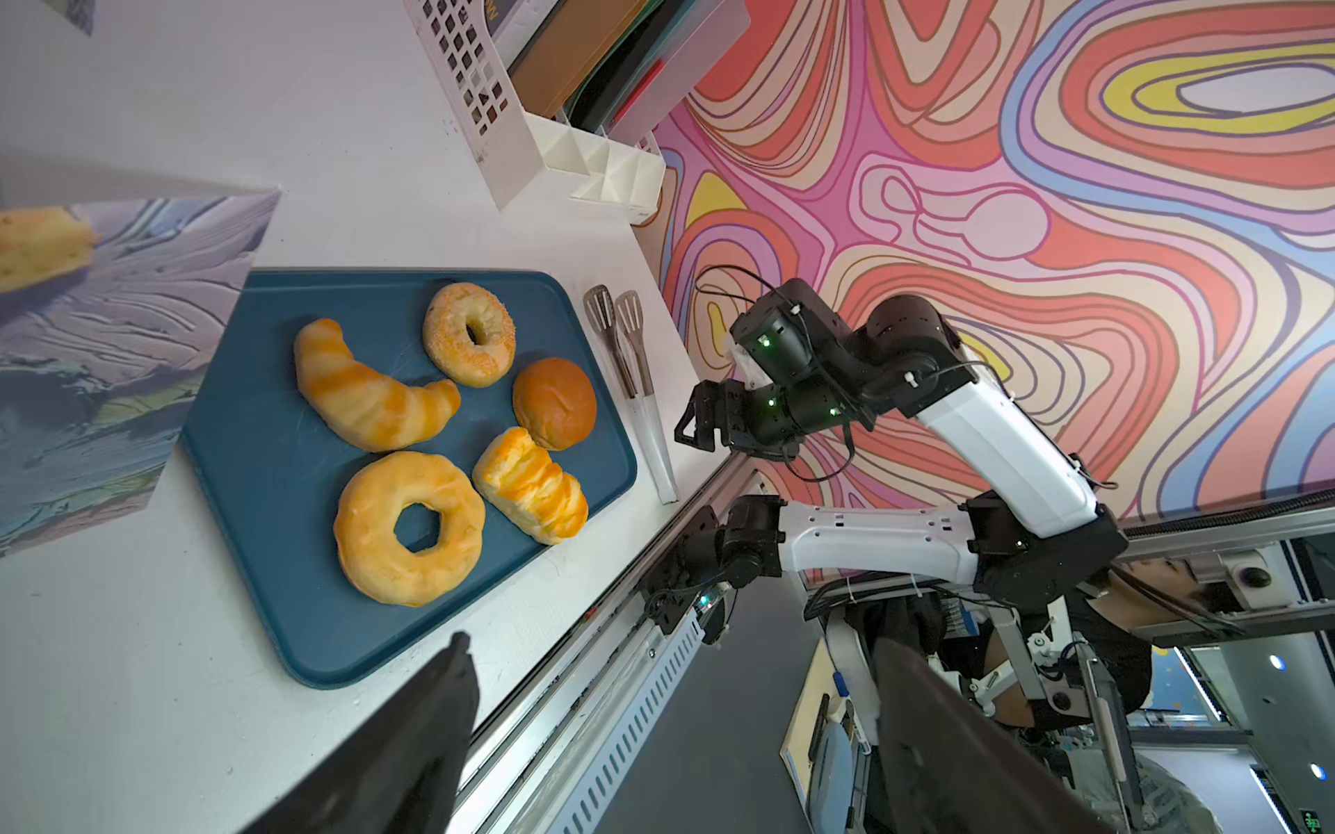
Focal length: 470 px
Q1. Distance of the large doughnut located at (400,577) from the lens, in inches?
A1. Maybe 12.5 in.

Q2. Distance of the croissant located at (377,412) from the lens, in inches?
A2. Maybe 13.1 in.

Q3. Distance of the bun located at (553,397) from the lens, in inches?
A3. Maybe 18.5 in.

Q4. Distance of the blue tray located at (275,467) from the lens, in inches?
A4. Maybe 12.1 in.

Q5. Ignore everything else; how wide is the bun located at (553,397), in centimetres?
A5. Roughly 8.7 cm.

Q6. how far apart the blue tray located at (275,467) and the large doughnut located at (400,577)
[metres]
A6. Somewhere around 0.105 m.

